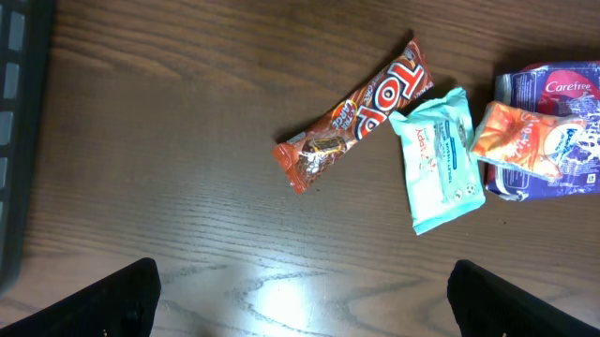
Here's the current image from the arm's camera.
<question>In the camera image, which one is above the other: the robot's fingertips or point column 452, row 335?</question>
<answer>In the camera image, the robot's fingertips are above point column 452, row 335.</answer>
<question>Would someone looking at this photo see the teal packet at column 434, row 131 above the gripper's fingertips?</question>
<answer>Yes.</answer>
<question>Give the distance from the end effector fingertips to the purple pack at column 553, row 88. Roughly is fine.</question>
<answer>Measured at the fingertips, my distance to the purple pack at column 553, row 88 is 0.29 m.</answer>
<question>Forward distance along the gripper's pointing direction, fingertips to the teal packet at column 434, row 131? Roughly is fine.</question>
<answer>Depth-wise, along the approach, the teal packet at column 434, row 131 lies in front of the fingers by 0.20 m.</answer>
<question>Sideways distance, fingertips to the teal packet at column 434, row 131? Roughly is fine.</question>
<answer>The left-right offset of the teal packet at column 434, row 131 with respect to the end effector is 0.12 m to the right.</answer>
